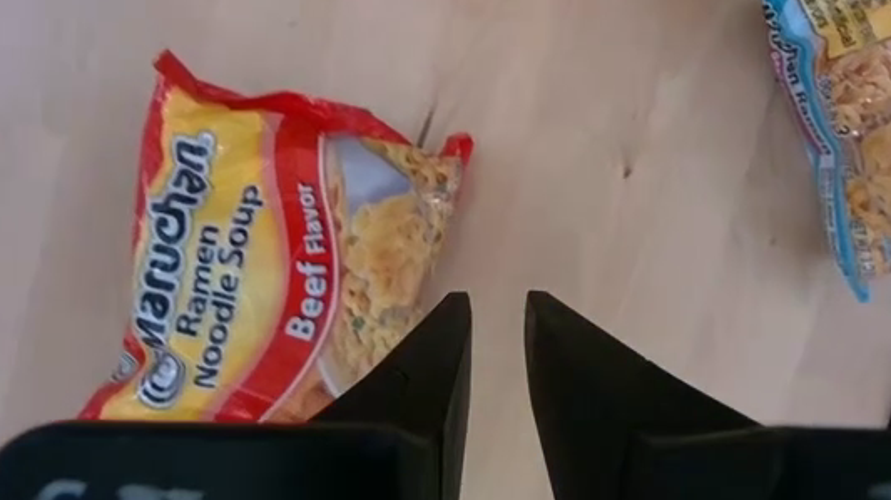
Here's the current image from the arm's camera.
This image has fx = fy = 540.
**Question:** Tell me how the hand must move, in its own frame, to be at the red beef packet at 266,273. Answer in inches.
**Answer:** 2.8 inches to the left / 0.9 inches down / 2.7 inches forward

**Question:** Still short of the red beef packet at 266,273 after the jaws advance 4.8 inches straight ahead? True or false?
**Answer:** false

